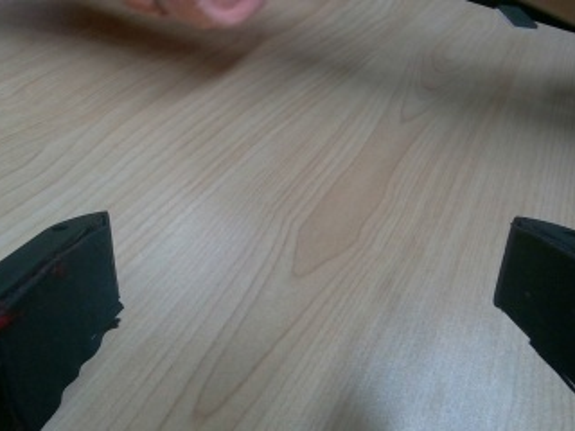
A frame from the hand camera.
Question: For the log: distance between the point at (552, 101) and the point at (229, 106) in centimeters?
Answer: ~21.7 centimeters.

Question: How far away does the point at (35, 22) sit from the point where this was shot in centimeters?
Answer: ~25.3 centimeters.

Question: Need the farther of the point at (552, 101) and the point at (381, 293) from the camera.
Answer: The point at (552, 101).

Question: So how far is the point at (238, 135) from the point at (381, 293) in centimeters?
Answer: ~10.6 centimeters.

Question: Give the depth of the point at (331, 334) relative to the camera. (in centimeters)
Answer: ~13.4 centimeters.

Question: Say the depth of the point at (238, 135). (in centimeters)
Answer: ~20.0 centimeters.

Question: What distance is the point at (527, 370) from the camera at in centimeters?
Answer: ~13.5 centimeters.

